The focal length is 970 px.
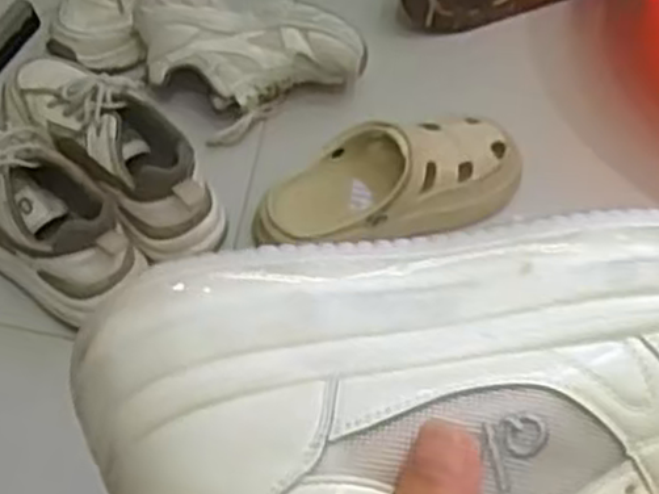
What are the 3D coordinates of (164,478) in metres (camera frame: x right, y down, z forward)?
(-0.044, 0.061, 0.258)

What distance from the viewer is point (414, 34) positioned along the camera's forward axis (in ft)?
3.593

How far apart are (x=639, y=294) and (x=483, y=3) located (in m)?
0.826

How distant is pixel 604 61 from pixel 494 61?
112mm

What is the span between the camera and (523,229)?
0.301m

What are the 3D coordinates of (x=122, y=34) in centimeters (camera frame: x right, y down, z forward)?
(-21.6, -22.1, 99.0)

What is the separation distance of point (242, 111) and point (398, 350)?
0.704 m

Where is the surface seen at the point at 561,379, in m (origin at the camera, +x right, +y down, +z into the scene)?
(0.060, 0.034, 0.267)

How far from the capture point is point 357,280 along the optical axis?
0.939ft

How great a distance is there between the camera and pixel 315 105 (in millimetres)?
1010

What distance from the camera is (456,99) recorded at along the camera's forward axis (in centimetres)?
104.4

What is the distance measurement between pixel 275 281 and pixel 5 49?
0.835 m

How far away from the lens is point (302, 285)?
282 mm

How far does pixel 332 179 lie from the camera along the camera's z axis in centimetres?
91.7

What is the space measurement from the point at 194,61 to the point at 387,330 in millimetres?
708

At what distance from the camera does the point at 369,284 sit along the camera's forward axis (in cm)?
28.6

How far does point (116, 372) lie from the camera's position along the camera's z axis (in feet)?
0.888

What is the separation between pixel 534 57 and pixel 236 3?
33.0 cm
